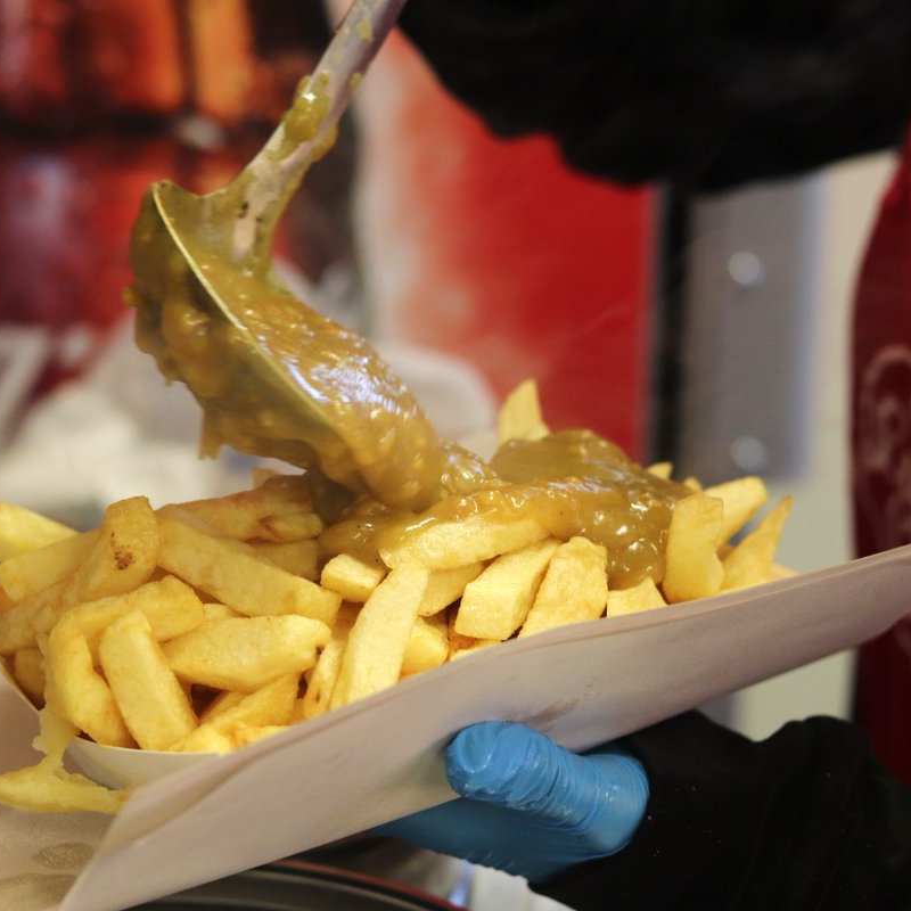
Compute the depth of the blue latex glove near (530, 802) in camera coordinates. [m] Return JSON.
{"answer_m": 0.481}
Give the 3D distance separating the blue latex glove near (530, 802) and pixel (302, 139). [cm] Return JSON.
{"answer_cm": 19.2}
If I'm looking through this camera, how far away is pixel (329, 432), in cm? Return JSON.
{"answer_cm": 48.8}
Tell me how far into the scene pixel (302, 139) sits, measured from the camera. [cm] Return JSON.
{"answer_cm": 51.3}
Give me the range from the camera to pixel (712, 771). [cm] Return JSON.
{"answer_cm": 52.3}
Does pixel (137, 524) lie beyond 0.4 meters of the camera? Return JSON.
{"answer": true}
